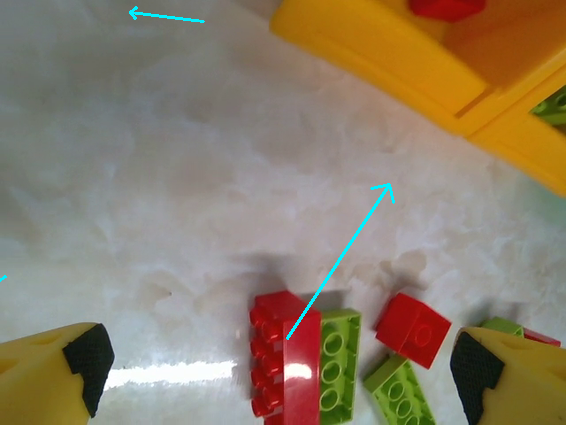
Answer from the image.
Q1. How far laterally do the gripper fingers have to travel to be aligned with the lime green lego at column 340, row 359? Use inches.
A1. Right: 1.3 inches

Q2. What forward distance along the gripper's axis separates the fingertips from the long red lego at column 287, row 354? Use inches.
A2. 1.6 inches

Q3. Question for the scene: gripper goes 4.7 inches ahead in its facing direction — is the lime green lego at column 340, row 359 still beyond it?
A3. No

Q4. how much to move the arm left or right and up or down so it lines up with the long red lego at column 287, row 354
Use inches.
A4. Right: 0.1 inches and down: 1.9 inches

